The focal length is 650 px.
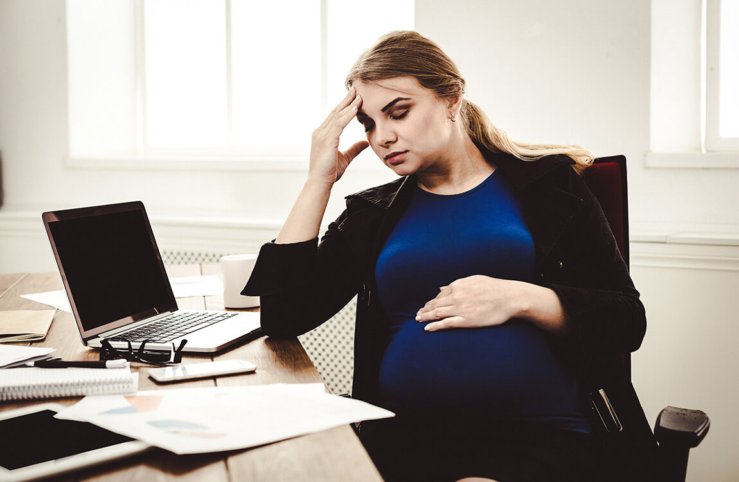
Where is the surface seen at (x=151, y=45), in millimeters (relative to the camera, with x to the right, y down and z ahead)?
(-1051, -943, 3131)

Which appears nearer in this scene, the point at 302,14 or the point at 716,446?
the point at 716,446

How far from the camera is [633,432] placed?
1159 mm

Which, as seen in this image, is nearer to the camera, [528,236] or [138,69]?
[528,236]

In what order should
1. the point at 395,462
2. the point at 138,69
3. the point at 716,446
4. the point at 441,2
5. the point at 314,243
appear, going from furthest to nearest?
the point at 138,69 > the point at 441,2 > the point at 716,446 > the point at 314,243 > the point at 395,462

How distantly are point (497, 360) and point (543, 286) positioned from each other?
0.17 meters

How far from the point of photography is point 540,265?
4.05 feet

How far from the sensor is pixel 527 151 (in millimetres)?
1397

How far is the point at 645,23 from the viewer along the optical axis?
1.92 meters

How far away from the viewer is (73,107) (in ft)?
9.76

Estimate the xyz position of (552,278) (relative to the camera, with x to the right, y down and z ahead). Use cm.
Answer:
(35, 7, 125)

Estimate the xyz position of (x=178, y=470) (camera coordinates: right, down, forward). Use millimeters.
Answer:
(-197, 237, 669)

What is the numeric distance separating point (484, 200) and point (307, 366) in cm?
52

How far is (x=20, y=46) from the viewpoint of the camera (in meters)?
3.02

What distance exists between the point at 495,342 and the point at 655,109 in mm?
1228

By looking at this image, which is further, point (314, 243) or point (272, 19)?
point (272, 19)

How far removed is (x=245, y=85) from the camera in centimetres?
298

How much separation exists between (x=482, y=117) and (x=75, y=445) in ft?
3.35

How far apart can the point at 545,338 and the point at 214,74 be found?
2.35 meters

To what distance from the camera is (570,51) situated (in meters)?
2.02

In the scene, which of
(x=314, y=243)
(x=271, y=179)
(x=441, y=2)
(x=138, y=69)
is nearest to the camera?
(x=314, y=243)

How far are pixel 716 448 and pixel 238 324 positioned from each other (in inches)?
56.4

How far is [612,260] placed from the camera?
1215 mm
